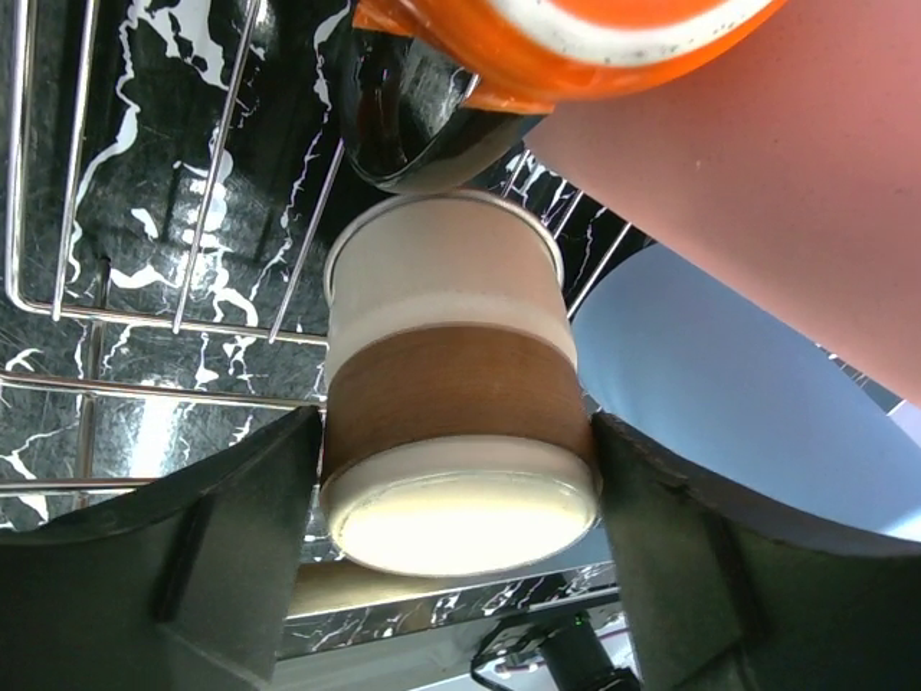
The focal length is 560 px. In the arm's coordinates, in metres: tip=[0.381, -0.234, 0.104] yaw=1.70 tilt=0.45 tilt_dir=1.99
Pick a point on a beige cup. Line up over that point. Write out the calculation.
Beige cup: pixel (446, 375)
Spot straight below the gripper: (455, 423)
Offset right in the picture ~ -0.008 m
Offset up in the picture ~ 0.032 m
Picture right, in the arm's axes = (cos(yaw), sin(yaw)) = (cos(1.70), sin(1.70)) = (-0.129, 0.992)
Picture up, in the arm's axes = (-sin(yaw), cos(yaw)) = (-0.992, -0.129)
Move = offset right * picture right + offset up * picture up = -0.008 * (-0.129, 0.992) + 0.032 * (-0.992, -0.129) = (-0.031, -0.012) m
Target = tip + move = (0.381, -0.234) + (-0.031, -0.012) = (0.350, -0.246) m
Length of the move = sqrt((-0.031)**2 + (-0.012)**2) = 0.033 m
Lined up before moving (within 0.02 m)? 0.033 >= 0.02, so no
